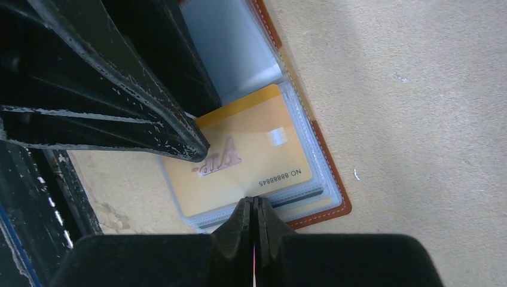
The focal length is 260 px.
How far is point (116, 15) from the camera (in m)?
0.112
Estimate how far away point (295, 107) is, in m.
0.140
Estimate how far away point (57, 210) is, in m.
0.220
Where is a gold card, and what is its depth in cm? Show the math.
Location: (254, 164)
Opposite edges: (168, 179), (295, 130)
Size in pixels = sqrt((295 - 168)^2 + (179 - 130)^2) = 136 px
Real size: about 8.4 cm
Depth = focal length * real size / size in pixels = 260 * 8.4 / 136 = 16.1 cm
